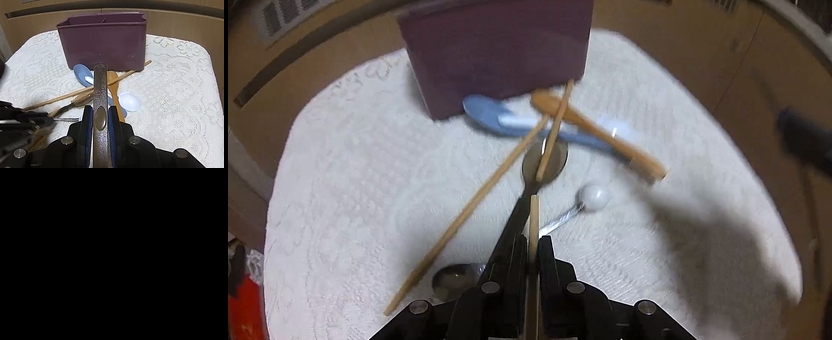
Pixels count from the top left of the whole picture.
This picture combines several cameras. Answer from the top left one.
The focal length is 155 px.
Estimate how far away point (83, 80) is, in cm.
32.1
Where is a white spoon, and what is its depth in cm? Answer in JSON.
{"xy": [130, 101], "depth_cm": 27.1}
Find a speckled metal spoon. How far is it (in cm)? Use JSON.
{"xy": [100, 90], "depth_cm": 13.2}
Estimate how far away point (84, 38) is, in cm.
30.1
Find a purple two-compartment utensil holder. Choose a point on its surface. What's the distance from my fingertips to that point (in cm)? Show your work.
Where the fingertips would meet: pixel (101, 112), depth ≈ 12.9 cm
Purple two-compartment utensil holder: pixel (104, 42), depth ≈ 29.3 cm
Ahead = object depth - fingertip depth = 29.3 - 12.9 = 16.4 cm
Right of the fingertips ≈ 0.6 cm
Down from the fingertips ≈ -8.8 cm
Straight-line distance = sqrt(ahead^2 + right^2 + down^2) = sqrt(16.4^2 + 0.6^2 + (-8.8)^2) = 18.6 cm
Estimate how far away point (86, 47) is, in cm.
30.8
